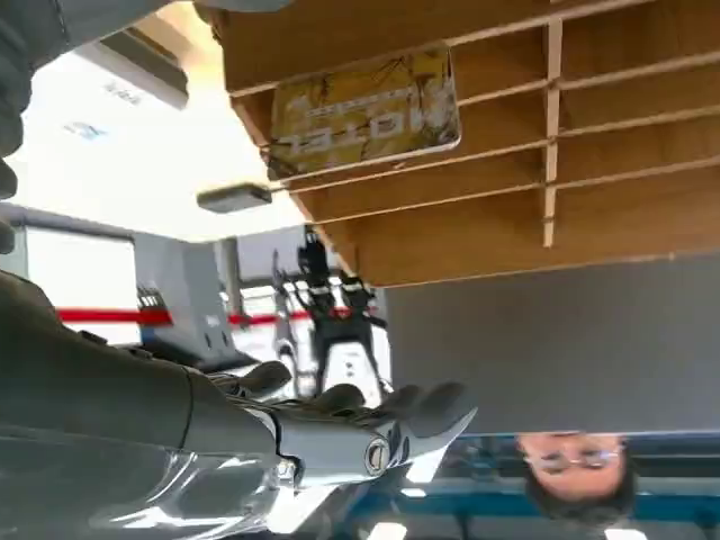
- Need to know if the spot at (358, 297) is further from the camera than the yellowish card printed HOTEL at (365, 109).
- Yep.
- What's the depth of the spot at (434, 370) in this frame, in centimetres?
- Approx. 36.6 centimetres.
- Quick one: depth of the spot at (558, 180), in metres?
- Approx. 0.195 metres.
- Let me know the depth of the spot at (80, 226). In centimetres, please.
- Approx. 342.4 centimetres.
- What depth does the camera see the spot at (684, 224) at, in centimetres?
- Approx. 22.8 centimetres.
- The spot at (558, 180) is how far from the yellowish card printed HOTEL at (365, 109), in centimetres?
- Approx. 9.7 centimetres.
